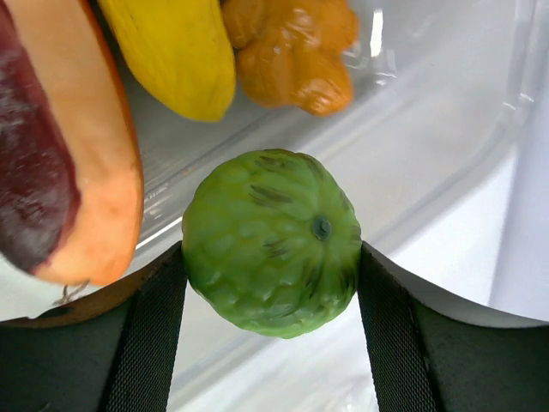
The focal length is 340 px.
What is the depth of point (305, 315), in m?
0.12
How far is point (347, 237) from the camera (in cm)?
12.8
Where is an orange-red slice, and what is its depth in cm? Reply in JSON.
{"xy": [69, 163], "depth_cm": 15.0}
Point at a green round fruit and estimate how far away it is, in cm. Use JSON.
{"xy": [272, 239], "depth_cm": 11.3}
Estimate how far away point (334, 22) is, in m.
0.18
